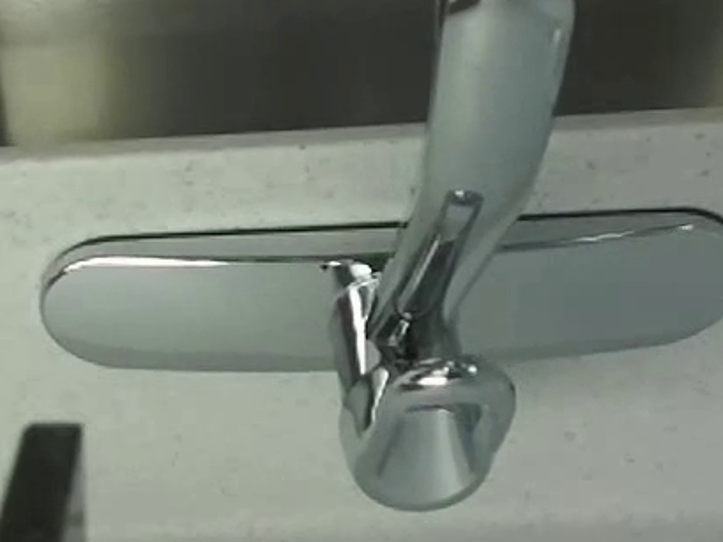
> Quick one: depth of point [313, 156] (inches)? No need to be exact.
18
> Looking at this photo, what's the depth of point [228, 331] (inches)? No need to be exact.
19
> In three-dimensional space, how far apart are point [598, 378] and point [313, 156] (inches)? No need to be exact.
6
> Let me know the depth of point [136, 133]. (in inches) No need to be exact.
18
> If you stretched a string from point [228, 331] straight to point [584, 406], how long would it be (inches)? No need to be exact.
6
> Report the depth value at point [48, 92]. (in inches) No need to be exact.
20
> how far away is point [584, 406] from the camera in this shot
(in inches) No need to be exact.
21
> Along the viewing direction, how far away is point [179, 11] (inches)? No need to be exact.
22
